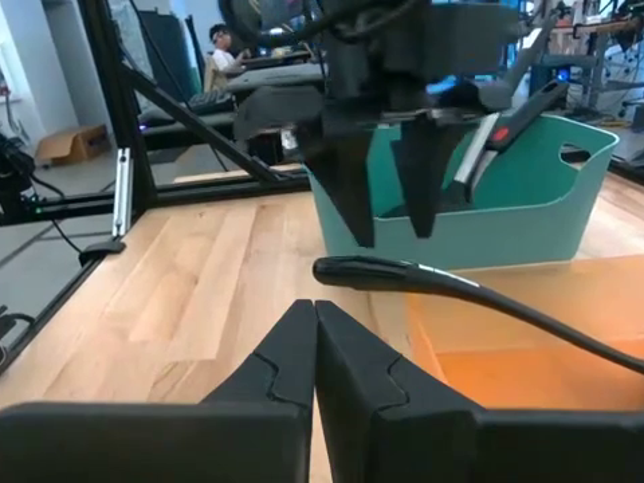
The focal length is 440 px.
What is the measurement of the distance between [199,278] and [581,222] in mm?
382

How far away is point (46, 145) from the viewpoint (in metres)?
3.925

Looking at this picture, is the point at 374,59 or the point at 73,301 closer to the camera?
the point at 374,59

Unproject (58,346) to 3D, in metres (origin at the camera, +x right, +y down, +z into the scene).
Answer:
(-0.251, 0.101, 0.389)

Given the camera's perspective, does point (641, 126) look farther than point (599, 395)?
Yes

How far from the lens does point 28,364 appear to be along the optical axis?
367mm

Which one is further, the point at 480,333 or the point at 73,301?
the point at 73,301

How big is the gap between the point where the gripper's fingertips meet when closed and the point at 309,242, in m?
0.436

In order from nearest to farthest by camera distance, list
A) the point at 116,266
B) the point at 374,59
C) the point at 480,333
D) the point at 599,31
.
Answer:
the point at 374,59 → the point at 480,333 → the point at 116,266 → the point at 599,31

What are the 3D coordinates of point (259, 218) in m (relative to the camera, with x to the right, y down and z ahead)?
(-0.094, -0.035, 0.639)

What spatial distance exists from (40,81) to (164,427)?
508.0cm

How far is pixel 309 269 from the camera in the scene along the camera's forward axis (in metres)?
0.484

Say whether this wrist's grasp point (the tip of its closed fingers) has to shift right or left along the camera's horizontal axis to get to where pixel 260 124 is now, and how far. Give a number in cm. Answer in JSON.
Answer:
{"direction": "left", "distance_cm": 3.1}

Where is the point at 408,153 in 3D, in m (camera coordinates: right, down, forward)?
(0.058, -0.060, 0.307)

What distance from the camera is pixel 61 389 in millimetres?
335

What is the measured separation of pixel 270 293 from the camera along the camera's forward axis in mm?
446

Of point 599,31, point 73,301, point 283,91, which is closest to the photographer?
point 283,91

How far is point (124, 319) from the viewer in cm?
42.1

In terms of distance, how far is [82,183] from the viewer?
11.534 ft

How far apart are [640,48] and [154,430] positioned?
478.4 centimetres

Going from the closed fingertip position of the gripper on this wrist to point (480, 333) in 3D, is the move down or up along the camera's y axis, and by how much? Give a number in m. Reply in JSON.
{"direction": "down", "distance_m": 0.051}

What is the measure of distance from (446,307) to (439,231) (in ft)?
0.296

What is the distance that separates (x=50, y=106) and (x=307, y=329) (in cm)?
510.2

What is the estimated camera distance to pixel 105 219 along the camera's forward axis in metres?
0.714

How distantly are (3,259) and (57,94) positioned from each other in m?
2.558

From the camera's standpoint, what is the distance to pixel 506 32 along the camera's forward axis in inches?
8.86

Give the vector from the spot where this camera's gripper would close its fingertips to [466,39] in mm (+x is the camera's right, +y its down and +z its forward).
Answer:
(69, -115, 105)
